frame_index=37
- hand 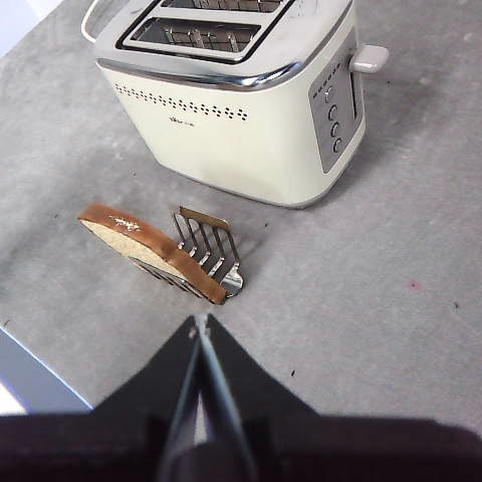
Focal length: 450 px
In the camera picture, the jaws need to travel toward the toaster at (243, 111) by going up.
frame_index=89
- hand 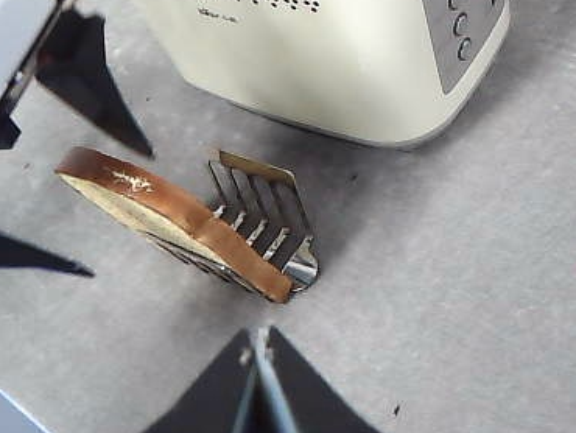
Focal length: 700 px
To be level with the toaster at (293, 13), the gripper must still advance 29.4 centimeters.
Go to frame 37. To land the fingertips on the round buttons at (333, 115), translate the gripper 11.9 centimeters to the right, 2.8 centimeters up and 31.5 centimeters forward.
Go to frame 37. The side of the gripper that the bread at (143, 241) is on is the left.
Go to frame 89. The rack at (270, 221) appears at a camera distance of 48.2 centimeters.
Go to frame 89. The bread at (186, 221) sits 23.1 centimeters from the gripper's fingertips.
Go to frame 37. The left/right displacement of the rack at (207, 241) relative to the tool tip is 0.7 centimeters to the right.
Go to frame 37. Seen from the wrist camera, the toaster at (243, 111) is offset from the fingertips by 3.5 centimeters to the right.
